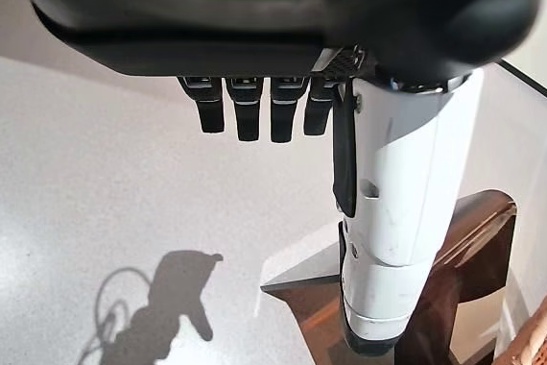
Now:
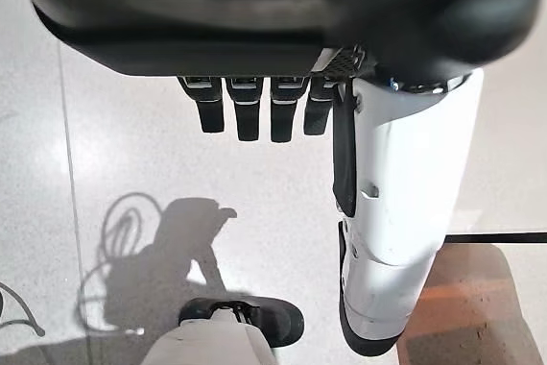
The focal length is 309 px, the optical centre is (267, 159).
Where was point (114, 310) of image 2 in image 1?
out of view
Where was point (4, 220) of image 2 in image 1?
out of view
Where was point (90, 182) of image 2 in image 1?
out of view
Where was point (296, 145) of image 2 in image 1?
[180, 226]
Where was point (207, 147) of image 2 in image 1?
[89, 268]
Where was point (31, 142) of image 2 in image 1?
out of view
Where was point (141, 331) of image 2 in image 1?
out of view
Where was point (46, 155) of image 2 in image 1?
out of view
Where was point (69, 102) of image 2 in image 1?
out of view
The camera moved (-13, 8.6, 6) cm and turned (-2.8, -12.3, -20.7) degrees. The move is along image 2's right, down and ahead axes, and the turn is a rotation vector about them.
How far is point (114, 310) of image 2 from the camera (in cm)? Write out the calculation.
Match in image 1: out of view, so can't triangulate
Depth: about 42.6 cm
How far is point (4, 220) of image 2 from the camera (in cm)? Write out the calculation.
Match in image 1: out of view, so can't triangulate
Depth: about 43.9 cm
